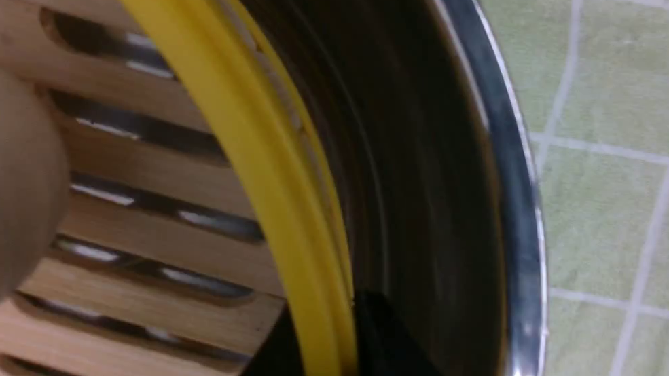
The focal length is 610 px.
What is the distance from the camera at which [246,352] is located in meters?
0.152

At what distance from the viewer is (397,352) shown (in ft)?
0.301

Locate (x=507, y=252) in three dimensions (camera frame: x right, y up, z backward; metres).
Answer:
(0.039, -0.014, -0.138)

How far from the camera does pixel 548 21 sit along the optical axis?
216 millimetres

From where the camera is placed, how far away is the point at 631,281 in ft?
0.751

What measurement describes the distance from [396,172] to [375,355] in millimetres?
61

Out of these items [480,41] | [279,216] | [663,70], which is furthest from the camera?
[663,70]

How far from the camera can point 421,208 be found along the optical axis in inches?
5.65

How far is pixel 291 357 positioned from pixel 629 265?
179mm

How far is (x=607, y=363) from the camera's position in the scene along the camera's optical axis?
0.765ft

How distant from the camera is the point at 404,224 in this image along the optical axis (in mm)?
145

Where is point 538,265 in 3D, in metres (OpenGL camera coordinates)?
(0.046, -0.017, -0.139)

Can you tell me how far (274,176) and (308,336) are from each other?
23mm

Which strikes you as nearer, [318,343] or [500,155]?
[318,343]

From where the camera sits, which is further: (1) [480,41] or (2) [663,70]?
(2) [663,70]

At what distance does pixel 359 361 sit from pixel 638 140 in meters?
0.169

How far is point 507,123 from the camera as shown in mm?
134

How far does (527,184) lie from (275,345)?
0.072 m

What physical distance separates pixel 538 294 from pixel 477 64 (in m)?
0.053

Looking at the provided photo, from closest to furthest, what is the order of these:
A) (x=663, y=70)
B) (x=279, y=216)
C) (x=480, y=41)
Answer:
(x=279, y=216) → (x=480, y=41) → (x=663, y=70)

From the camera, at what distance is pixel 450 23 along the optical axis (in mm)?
131

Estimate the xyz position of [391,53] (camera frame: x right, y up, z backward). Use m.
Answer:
(0.013, 0.030, -0.137)

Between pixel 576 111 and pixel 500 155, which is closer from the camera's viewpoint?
pixel 500 155
